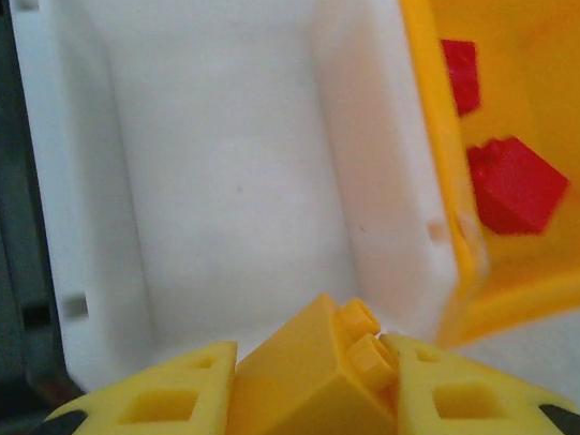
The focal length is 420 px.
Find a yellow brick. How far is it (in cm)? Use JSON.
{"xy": [310, 395], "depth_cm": 6.8}
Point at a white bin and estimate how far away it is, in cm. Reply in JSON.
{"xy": [234, 160], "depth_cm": 20.4}
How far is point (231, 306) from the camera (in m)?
0.20
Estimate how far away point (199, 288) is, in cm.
19.5
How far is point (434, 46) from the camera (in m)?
0.14
